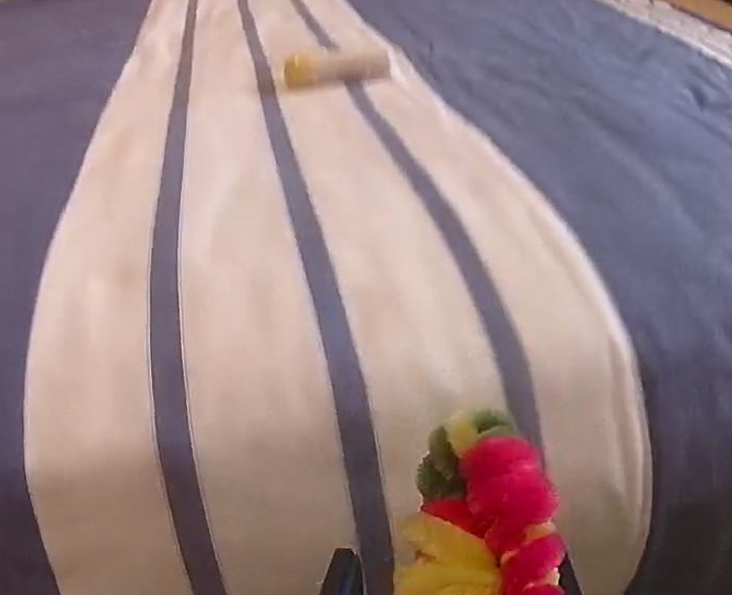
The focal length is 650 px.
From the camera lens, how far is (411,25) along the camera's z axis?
52.8 cm

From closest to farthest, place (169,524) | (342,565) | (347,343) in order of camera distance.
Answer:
(342,565), (169,524), (347,343)

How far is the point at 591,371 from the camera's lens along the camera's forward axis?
0.204 m

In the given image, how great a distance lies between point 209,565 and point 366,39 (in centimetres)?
41.7

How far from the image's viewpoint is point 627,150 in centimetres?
32.8

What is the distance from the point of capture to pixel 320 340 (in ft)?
0.653

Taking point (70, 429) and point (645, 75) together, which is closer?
point (70, 429)

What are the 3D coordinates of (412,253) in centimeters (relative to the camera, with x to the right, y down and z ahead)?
(1.6, -1.6, 23.1)

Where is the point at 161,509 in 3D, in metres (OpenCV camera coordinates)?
(-0.061, 0.058, 0.173)

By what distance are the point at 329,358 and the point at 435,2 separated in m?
0.554

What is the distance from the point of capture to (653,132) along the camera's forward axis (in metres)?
0.359

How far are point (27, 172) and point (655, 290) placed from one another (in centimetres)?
29.2

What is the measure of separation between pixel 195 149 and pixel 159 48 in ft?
0.756

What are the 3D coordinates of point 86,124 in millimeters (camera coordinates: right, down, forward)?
(-161, -103, 340)

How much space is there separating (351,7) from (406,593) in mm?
595

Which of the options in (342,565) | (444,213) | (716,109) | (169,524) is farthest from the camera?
(716,109)

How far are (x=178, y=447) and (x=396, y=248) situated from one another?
0.344 ft

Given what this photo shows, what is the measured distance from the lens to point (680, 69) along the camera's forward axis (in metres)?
0.582

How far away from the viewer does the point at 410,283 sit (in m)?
0.219

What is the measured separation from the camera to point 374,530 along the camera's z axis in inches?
7.27

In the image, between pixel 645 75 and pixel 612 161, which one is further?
pixel 645 75

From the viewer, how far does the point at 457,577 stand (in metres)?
0.096

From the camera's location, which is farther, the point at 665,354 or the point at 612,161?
the point at 612,161
